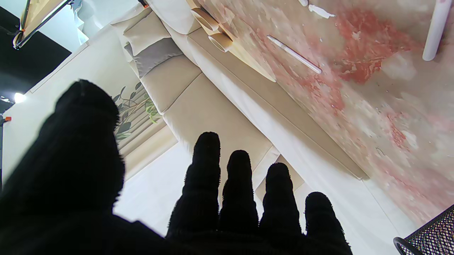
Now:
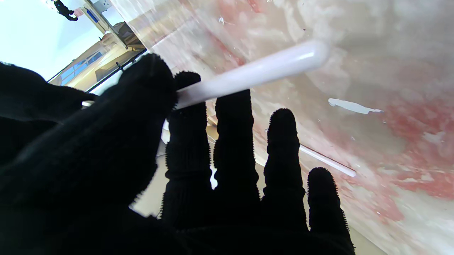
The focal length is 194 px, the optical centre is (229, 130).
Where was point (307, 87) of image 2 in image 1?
out of view
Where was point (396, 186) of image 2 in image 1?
[340, 78]
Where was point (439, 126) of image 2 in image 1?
[358, 27]
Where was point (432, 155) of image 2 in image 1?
[356, 50]
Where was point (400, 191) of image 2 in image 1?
[342, 82]
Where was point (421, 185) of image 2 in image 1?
[351, 75]
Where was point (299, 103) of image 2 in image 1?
[292, 9]
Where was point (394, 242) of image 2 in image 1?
[340, 131]
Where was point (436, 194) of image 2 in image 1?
[358, 81]
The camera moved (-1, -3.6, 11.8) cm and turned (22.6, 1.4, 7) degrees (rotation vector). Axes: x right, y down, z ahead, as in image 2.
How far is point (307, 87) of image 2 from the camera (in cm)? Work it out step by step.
Match in image 1: out of view, so can't triangulate
Estimated depth ≈ 18.9 cm
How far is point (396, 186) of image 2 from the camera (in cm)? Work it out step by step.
Match in image 1: (340, 78)
Lens distortion: small
Corrected for the turn = (340, 78) rotated by (-22.6, -1.4, -7) degrees = (328, 144)
Disparity in x = 328 - 396 = -68 px
Pixels from centre = 328 - 229 = 99 px
Depth = (focal length · move right - pixels from centre · move ahead) / disparity = (194 · (-1) - 99 · 11.8) / (-68) = (-194 - 1168.2) / (-68) = -1362.2 / (-68) = 20.0 cm
